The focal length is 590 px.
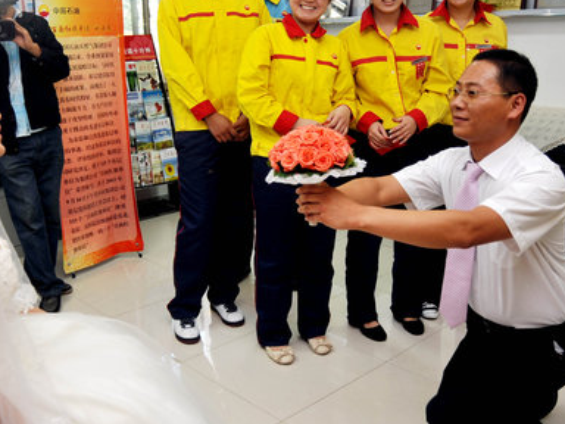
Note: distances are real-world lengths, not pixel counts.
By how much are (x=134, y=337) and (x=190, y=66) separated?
136 centimetres

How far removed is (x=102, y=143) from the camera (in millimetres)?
3368

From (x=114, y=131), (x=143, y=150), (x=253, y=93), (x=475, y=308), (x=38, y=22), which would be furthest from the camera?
(x=143, y=150)

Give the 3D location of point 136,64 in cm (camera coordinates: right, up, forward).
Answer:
(-101, 102, 399)

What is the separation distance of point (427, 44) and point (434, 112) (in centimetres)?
29

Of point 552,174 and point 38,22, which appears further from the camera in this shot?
point 38,22

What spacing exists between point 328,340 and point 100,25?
2135 millimetres

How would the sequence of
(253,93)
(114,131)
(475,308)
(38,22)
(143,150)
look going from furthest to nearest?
(143,150) > (114,131) > (38,22) > (253,93) > (475,308)

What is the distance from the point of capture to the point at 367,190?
198 cm

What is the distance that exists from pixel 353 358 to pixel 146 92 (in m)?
2.40

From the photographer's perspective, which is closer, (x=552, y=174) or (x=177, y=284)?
(x=552, y=174)

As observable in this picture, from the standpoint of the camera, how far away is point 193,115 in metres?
2.53

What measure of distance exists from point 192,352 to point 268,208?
0.74 meters

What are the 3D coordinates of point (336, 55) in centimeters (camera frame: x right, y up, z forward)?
(22, 64, 245)

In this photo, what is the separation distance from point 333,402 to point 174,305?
34.9 inches

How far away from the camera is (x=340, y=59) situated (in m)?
2.46

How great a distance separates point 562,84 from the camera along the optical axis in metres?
4.04

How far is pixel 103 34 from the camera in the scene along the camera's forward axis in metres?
3.29

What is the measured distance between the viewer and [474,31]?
2834 millimetres

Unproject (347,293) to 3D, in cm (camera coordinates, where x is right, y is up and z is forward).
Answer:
(30, -38, 281)

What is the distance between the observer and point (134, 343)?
1.46 meters

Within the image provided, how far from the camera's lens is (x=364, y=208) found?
1.61 meters

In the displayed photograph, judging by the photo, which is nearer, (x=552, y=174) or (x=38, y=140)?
(x=552, y=174)
